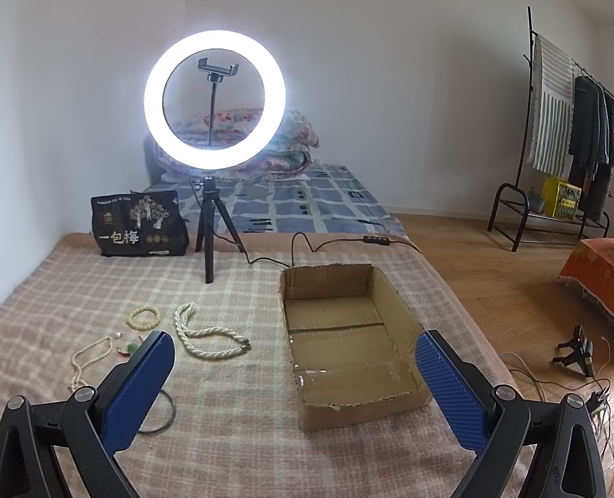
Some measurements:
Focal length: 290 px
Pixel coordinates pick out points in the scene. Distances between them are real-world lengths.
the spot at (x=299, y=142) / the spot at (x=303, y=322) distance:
93 cm.
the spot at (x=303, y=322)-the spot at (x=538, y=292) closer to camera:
The spot at (x=303, y=322).
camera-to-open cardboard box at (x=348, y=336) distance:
41 cm.
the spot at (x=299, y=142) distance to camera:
117 cm.
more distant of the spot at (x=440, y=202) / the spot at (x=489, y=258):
The spot at (x=440, y=202).
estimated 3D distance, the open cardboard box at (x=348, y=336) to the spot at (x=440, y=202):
176 cm.
